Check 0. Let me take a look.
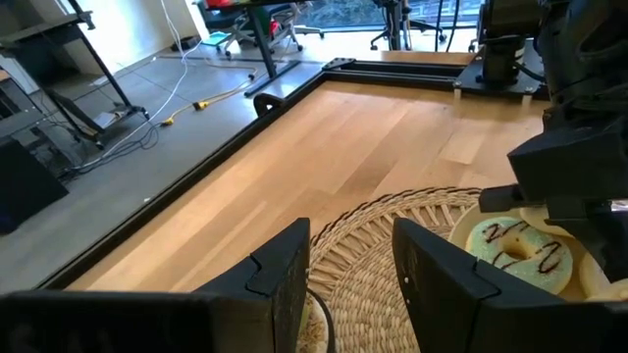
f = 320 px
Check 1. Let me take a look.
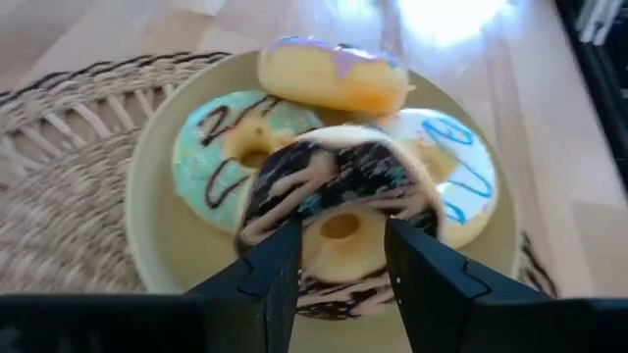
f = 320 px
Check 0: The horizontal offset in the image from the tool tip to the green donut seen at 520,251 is 0.17 m to the right.
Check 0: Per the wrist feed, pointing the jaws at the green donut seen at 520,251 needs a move down.
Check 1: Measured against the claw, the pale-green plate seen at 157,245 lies left.
